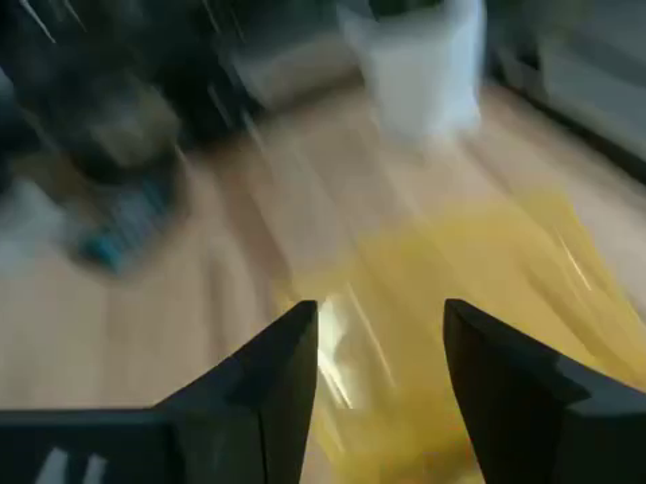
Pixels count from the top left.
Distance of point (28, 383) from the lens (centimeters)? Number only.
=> 40.4
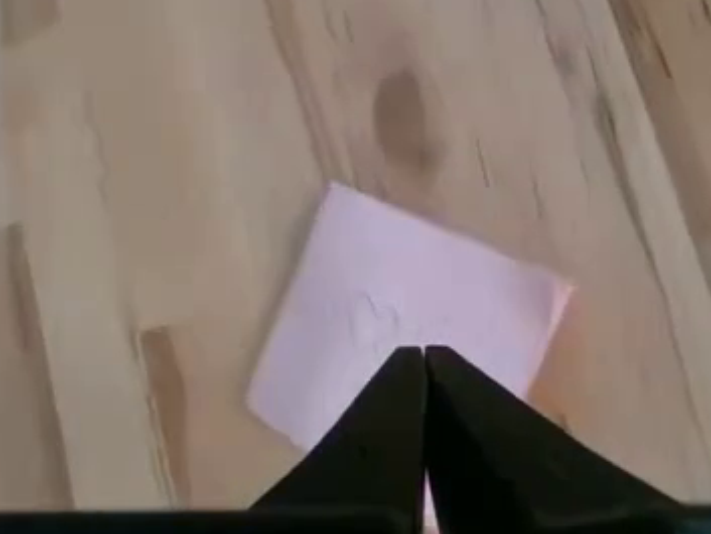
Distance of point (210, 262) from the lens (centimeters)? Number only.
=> 21.6
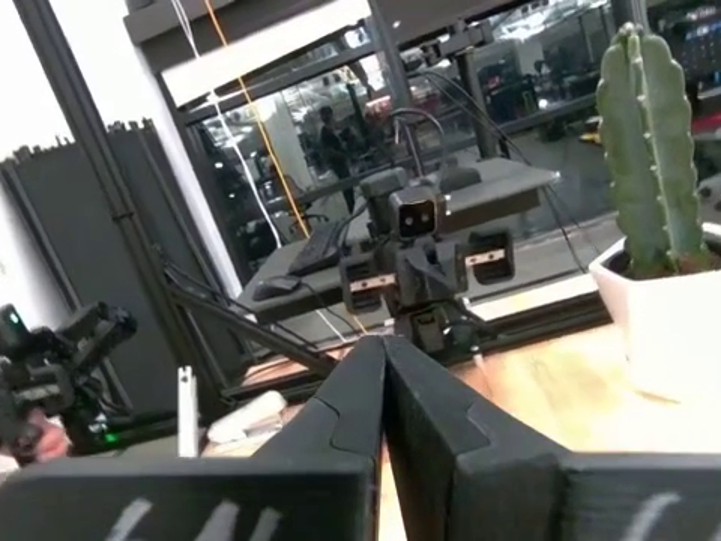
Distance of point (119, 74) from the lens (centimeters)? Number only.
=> 332.9
